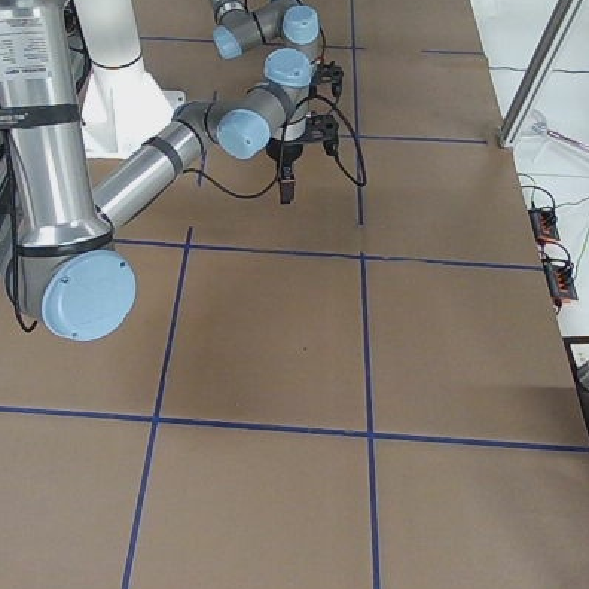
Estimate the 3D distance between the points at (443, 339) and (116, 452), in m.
0.67
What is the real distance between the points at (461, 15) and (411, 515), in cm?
156.6
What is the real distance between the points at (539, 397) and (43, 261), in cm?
92.1
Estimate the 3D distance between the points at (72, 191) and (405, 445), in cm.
72.6
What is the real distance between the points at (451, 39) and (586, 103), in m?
0.46
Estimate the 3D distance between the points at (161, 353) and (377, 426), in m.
0.44
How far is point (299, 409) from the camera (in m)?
1.03
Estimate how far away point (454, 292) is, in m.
1.19
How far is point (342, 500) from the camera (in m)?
0.94
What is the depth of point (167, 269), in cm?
121.8
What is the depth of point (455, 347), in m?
1.11
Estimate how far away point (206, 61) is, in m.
1.65
